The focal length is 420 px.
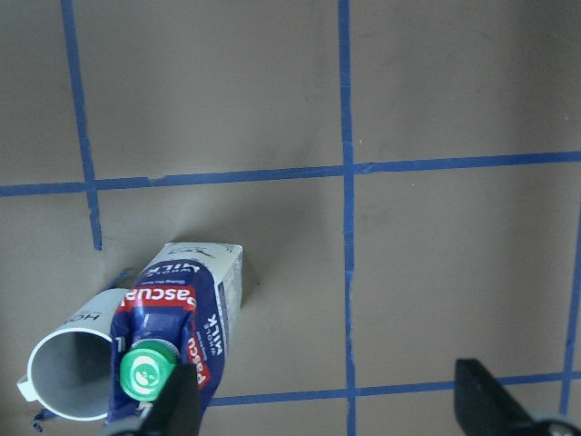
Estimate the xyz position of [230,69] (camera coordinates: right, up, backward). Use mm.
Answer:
(-60, 133, -383)

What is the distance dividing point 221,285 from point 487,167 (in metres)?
0.279

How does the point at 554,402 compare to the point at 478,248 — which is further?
the point at 554,402

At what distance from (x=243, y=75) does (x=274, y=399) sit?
13.18 inches

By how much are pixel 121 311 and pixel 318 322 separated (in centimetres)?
23.6

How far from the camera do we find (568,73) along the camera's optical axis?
0.396 m

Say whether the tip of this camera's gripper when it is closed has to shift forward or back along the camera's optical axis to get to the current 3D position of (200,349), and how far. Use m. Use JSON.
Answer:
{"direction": "forward", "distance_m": 0.111}

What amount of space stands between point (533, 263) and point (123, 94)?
438 mm

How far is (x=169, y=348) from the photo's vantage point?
239 mm

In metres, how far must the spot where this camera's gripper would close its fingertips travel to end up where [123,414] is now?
0.143

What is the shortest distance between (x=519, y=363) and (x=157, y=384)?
0.397 meters

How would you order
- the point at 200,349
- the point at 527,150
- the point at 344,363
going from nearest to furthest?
1. the point at 200,349
2. the point at 527,150
3. the point at 344,363

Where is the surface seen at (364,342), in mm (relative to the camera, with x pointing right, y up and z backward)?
(73, -135, -444)

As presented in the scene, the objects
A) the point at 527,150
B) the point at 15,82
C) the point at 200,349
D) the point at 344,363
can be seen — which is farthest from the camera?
the point at 344,363

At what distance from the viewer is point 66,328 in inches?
12.93

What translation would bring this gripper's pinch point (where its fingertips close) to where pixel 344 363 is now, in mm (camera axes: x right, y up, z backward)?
(41, -99, -289)

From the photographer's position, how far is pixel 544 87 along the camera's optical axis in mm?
397

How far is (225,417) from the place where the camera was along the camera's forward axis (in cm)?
45.6

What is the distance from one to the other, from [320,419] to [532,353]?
241 mm

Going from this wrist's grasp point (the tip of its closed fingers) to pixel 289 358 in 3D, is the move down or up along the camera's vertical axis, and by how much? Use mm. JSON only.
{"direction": "down", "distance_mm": 92}

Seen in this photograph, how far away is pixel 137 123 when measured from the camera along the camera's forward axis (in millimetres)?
390

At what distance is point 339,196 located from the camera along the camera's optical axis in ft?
1.349

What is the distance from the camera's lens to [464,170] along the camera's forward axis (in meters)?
0.411

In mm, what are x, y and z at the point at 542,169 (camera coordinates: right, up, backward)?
(243, 45, -413)

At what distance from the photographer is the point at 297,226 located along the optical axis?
0.416 metres

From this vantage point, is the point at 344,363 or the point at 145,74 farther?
the point at 344,363

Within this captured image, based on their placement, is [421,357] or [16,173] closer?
[16,173]
